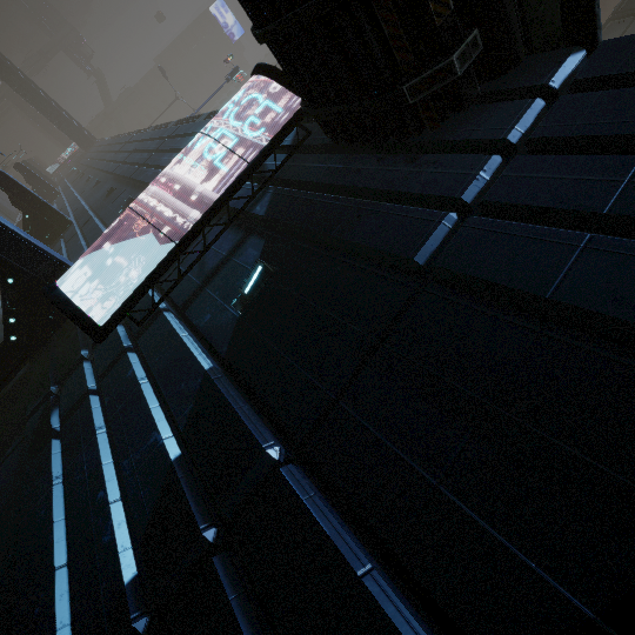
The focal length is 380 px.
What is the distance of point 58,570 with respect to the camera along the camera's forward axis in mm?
4669

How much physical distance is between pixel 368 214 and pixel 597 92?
276 cm

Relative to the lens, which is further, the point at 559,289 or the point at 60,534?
the point at 60,534

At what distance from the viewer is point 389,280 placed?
4.39 m

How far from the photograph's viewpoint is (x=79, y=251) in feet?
47.7

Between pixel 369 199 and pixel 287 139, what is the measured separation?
405 centimetres

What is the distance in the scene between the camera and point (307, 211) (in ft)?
19.7

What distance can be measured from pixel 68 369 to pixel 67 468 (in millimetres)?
2977

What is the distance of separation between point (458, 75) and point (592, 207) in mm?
2517

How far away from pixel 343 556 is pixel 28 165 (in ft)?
171

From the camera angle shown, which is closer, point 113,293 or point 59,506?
point 59,506

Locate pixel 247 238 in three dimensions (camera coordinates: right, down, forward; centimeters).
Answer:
(-134, -156, 723)

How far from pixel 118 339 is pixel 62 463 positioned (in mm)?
2313

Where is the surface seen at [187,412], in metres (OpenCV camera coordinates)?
(-1.65, 1.19, 4.89)

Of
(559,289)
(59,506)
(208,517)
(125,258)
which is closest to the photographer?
(559,289)

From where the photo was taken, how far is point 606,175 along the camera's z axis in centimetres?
324

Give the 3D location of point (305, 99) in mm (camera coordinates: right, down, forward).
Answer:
(-205, -3689, 6183)

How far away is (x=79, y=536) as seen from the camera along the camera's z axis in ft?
15.6

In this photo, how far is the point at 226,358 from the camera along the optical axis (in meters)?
5.43

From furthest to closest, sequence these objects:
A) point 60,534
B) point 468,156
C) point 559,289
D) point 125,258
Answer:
point 125,258, point 60,534, point 468,156, point 559,289

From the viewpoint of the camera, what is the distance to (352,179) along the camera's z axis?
18.9ft

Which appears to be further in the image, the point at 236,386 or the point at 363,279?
the point at 236,386

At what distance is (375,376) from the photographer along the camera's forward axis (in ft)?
12.4
